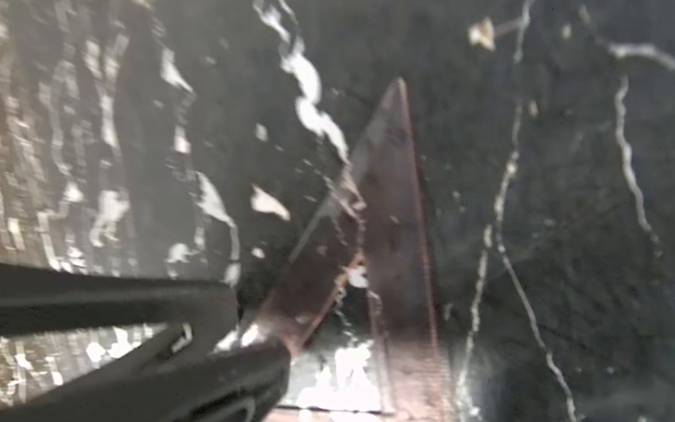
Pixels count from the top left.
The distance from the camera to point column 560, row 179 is 0.096 metres.
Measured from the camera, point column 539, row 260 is 0.099 metres away.
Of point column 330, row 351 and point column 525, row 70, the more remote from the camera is point column 330, row 351.
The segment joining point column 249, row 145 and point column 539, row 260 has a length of 0.072 metres.
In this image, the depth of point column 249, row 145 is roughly 0.126 metres.
